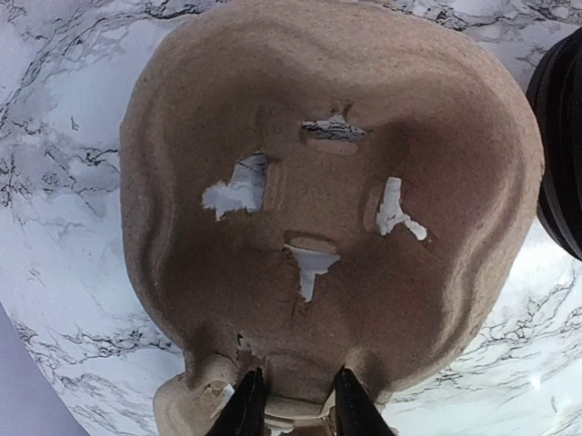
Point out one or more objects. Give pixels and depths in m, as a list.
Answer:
- cup carrier (427, 136): 0.073 m

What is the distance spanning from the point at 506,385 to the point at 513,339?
0.038 metres

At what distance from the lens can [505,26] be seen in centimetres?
8.0

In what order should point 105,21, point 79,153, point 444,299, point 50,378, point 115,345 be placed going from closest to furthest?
point 444,299
point 105,21
point 79,153
point 115,345
point 50,378

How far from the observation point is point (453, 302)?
0.068 m

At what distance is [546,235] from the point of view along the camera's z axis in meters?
0.103

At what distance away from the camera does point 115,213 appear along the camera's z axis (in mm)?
124

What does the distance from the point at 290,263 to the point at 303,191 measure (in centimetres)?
2.7

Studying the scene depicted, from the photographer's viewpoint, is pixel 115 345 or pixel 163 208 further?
pixel 115 345

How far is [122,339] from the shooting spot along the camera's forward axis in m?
0.151

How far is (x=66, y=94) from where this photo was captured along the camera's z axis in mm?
108

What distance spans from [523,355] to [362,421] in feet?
0.407

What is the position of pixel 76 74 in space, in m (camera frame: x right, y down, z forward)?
(-0.101, -0.069, 0.105)

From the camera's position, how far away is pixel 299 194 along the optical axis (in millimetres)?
104

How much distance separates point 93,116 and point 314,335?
0.128 m

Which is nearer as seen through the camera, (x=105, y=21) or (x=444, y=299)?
(x=444, y=299)

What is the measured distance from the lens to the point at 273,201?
10.6cm

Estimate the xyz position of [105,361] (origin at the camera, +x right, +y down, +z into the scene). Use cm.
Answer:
(-12.6, 9.0, 16.2)
